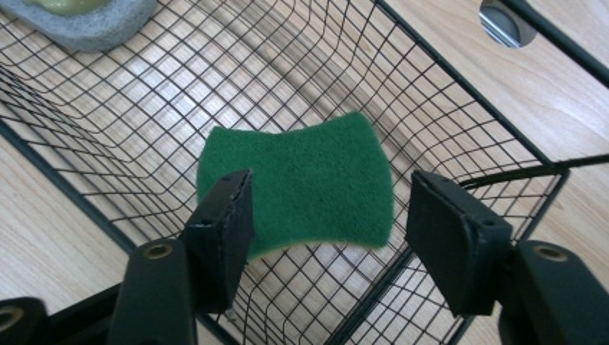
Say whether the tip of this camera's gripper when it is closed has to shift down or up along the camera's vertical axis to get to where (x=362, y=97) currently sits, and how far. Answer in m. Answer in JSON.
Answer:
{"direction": "up", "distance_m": 0.057}

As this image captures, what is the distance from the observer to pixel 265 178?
166mm

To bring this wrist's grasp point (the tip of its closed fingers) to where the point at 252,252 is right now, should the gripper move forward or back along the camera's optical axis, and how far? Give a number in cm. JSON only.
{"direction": "forward", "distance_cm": 4.9}

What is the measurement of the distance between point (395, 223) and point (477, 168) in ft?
0.24

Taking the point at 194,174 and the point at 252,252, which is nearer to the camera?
the point at 252,252

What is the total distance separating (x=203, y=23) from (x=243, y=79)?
0.05 metres

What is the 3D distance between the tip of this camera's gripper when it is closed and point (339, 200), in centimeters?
5.5

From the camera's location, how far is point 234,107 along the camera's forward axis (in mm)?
199

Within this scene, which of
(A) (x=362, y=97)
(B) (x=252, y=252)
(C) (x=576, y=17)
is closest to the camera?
(B) (x=252, y=252)

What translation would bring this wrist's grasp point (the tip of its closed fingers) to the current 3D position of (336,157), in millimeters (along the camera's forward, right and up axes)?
(58, 9, 15)

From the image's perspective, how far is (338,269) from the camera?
190 mm

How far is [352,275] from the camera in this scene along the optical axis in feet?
0.62

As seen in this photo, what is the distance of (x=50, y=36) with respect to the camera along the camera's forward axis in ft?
0.60

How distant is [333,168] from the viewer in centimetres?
16.9

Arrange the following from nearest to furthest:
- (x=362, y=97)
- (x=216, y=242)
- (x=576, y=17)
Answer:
1. (x=216, y=242)
2. (x=362, y=97)
3. (x=576, y=17)

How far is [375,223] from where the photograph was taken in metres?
0.16

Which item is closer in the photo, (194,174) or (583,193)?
(194,174)

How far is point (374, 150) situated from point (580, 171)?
0.17 metres

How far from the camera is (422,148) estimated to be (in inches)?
8.32

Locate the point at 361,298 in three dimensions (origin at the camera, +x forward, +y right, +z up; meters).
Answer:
(0.188, 0.035, -0.076)

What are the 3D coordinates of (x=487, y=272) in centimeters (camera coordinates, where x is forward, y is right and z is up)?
(6.7, 4.0, -2.2)

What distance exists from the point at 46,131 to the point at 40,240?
6.4 cm

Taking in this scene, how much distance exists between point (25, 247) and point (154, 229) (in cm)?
6.9

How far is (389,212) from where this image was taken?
0.16 metres

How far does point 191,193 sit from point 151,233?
0.106ft

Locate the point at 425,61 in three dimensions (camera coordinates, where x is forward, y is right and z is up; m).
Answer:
(0.224, 0.088, 0.080)

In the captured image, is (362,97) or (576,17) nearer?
(362,97)
